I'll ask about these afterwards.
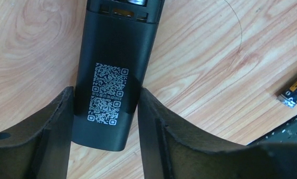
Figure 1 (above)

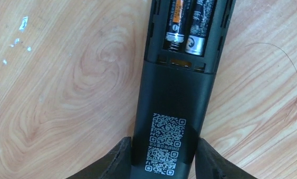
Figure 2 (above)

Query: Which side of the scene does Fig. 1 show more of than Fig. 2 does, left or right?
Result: right
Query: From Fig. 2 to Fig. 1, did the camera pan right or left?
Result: right
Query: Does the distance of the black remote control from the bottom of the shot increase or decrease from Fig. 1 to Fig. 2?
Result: decrease
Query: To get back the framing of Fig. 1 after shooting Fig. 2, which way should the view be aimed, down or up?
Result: down
